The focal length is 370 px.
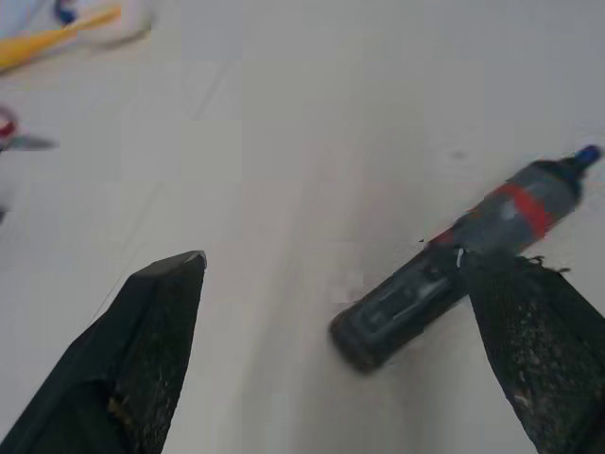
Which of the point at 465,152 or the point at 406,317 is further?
the point at 465,152

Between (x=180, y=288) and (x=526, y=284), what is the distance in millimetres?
71

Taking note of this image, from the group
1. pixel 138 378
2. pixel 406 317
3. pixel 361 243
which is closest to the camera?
pixel 138 378

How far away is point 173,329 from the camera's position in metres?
0.077

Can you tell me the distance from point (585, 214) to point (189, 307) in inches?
8.75

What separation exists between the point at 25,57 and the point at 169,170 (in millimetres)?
327

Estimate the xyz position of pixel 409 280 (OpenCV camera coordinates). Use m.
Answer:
(0.055, 0.027, 0.193)

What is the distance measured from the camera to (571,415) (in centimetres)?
6.1

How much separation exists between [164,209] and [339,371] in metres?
0.190

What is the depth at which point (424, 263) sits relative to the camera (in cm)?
19.4

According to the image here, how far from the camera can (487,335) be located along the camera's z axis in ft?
0.293

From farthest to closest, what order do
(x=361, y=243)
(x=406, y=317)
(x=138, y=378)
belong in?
(x=361, y=243)
(x=406, y=317)
(x=138, y=378)

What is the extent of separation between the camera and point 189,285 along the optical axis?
88 millimetres

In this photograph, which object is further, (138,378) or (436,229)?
(436,229)

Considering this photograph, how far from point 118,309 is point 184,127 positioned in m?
0.304

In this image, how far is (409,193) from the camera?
242 mm

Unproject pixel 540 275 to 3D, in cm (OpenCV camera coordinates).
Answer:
(4.7, 0.9, 7.3)

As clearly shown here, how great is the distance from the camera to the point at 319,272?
0.236 m

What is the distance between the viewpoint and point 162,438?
0.072 metres

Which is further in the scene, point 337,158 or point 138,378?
point 337,158

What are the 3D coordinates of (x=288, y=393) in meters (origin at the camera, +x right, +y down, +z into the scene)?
(-0.008, 0.091, 0.205)

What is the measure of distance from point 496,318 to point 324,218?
174 millimetres

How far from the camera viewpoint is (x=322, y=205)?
0.258 m
